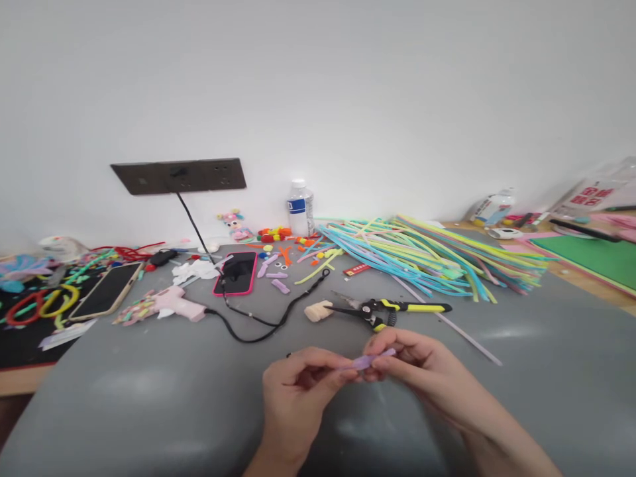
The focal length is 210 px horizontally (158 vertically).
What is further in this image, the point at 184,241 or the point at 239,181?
the point at 184,241

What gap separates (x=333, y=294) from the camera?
14.47 inches

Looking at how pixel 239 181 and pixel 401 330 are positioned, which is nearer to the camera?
pixel 401 330

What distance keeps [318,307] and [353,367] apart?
151 millimetres

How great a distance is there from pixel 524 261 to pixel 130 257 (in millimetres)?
834

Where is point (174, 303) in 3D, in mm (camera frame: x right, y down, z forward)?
(-252, 151, 335)

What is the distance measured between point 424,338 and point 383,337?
0.136 feet

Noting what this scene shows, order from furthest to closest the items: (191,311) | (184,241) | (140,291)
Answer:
(184,241) > (140,291) > (191,311)

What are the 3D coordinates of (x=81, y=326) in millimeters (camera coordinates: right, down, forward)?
(-420, 209, 318)

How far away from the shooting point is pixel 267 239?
0.531 metres

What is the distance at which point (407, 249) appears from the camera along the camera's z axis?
45.2 centimetres

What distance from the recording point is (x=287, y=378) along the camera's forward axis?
0.629 ft

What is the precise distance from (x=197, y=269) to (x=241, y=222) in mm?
189

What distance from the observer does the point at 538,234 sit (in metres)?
0.607

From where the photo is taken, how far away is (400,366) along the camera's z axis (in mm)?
192

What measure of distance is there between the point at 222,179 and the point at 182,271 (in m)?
0.279

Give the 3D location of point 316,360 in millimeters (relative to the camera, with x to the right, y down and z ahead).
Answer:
(-2, 151, 192)

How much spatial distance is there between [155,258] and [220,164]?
33.5cm

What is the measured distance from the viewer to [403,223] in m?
0.563

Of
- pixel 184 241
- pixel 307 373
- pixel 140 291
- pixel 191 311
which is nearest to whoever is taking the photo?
pixel 307 373

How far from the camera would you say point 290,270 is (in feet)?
1.424

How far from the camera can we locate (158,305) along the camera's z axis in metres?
0.330
